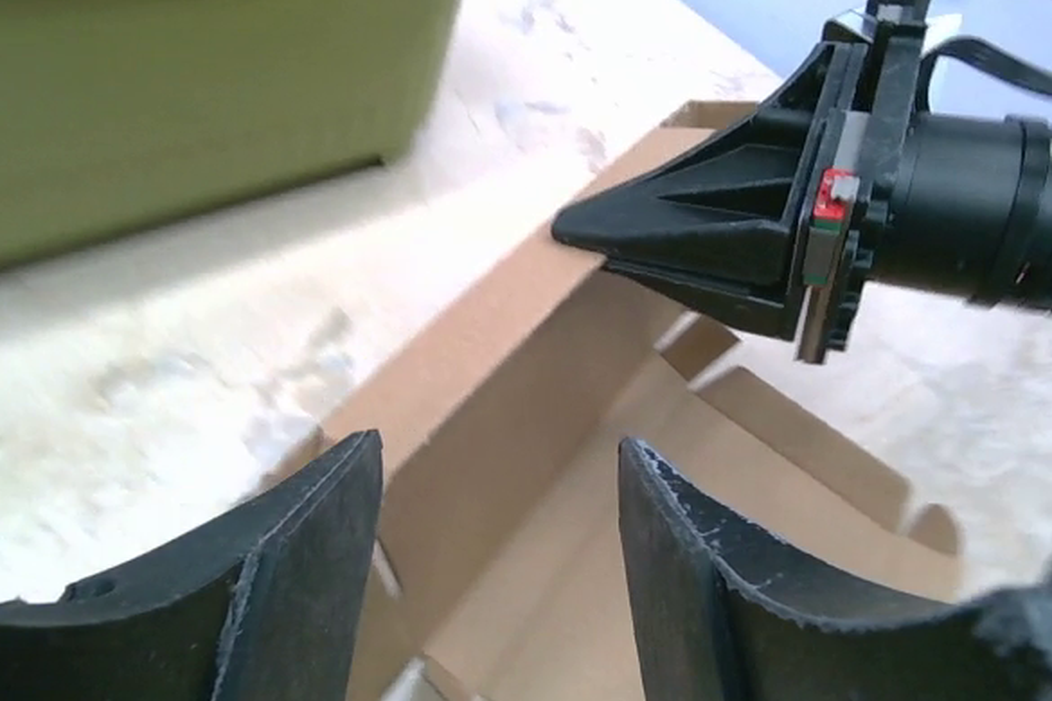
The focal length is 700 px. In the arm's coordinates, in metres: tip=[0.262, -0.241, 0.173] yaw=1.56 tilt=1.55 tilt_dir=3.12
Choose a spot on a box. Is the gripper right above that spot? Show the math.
Box: at (502, 412)
Spot straight below the gripper: (406, 655)
Gap right in the image ≈ 0.019 m
Gap up in the image ≈ 0.067 m
Image right, in the arm's axes = (cos(yaw), sin(yaw)) = (cos(1.56), sin(1.56)) = (0.011, 1.000)
Image up, in the arm's axes = (-sin(yaw), cos(yaw)) = (-1.000, 0.011)
Move = gap right * image right + gap up * image up = 0.019 * (0.011, 1.000) + 0.067 * (-1.000, 0.011) = (-0.067, 0.020) m
New position = tip + move = (0.262, -0.241) + (-0.067, 0.020) = (0.195, -0.221) m
Distance to move = sqrt((-0.067)^2 + 0.020^2) = 0.070 m
Lined up (within 0.02 m)? 0.070 >= 0.02, so no
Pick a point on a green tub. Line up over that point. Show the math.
Green tub: at (155, 74)
Spot straight below the gripper: (406, 655)
Gap right in the image ≈ -0.136 m
Gap up in the image ≈ 0.188 m
Image right, in the arm's axes = (cos(yaw), sin(yaw)) = (cos(1.56), sin(1.56)) = (0.011, 1.000)
Image up, in the arm's axes = (-sin(yaw), cos(yaw)) = (-1.000, 0.011)
Move = gap right * image right + gap up * image up = -0.136 * (0.011, 1.000) + 0.188 * (-1.000, 0.011) = (-0.189, -0.134) m
New position = tip + move = (0.262, -0.241) + (-0.189, -0.134) = (0.073, -0.375) m
Distance to move = sqrt((-0.189)^2 + (-0.134)^2) = 0.232 m
Lined up before the move (within 0.02 m)? 0.232 >= 0.02, so no
